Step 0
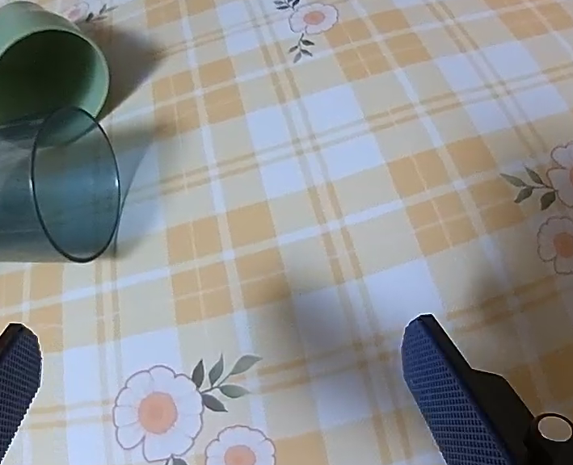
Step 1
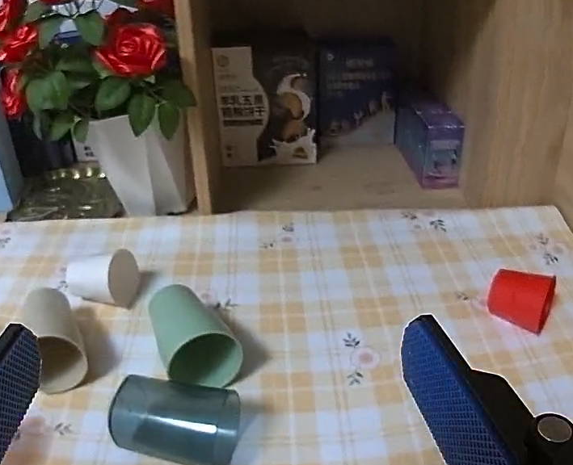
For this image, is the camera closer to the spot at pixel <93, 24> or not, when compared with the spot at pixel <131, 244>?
yep
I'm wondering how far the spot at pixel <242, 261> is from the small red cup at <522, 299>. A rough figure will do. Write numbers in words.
thirteen inches
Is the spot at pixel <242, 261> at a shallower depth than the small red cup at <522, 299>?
nope
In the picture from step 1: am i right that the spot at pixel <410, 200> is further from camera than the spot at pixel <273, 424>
yep
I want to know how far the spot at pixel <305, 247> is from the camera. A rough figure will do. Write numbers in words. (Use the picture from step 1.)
twenty-five inches
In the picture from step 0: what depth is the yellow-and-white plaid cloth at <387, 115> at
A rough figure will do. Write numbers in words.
nine inches
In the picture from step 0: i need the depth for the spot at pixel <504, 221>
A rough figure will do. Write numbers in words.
eight inches
